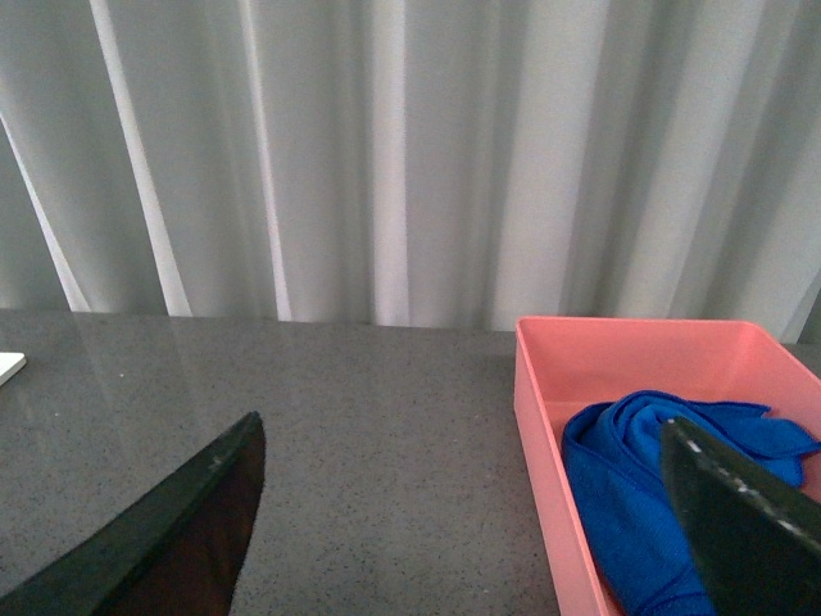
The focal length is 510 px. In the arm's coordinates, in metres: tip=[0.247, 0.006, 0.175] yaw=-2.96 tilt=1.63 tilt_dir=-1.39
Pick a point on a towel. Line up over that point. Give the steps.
Towel: pixel (649, 493)
Going straight down, the gripper lands: below the picture
Offset right in the picture ~ 0.159 m
Offset up in the picture ~ 0.186 m
Picture right, in the arm's axes = (cos(yaw), sin(yaw)) = (cos(-2.96), sin(-2.96)) = (-0.984, -0.181)
Picture up, in the arm's axes = (-sin(yaw), cos(yaw)) = (0.181, -0.984)
Move = offset right * picture right + offset up * picture up = 0.159 * (-0.984, -0.181) + 0.186 * (0.181, -0.984) = (-0.123, -0.212) m
New position = tip + move = (0.247, 0.006) + (-0.123, -0.212) = (0.124, -0.206) m
Distance to move = sqrt((-0.123)**2 + (-0.212)**2) = 0.245 m
Lined up before the move (within 0.02 m)? 0.245 >= 0.02, so no
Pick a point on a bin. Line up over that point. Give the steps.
Bin: pixel (539, 425)
Going straight down, the gripper lands: below the picture
Offset right in the picture ~ 0.087 m
Offset up in the picture ~ 0.229 m
Picture right, in the arm's axes = (cos(yaw), sin(yaw)) = (cos(-2.96), sin(-2.96)) = (-0.984, -0.181)
Picture up, in the arm's axes = (-sin(yaw), cos(yaw)) = (0.181, -0.984)
Move = offset right * picture right + offset up * picture up = 0.087 * (-0.984, -0.181) + 0.229 * (0.181, -0.984) = (-0.044, -0.241) m
New position = tip + move = (0.247, 0.006) + (-0.044, -0.241) = (0.203, -0.235) m
Distance to move = sqrt((-0.044)**2 + (-0.241)**2) = 0.245 m
Lined up before the move (within 0.02 m)? 0.245 >= 0.02, so no
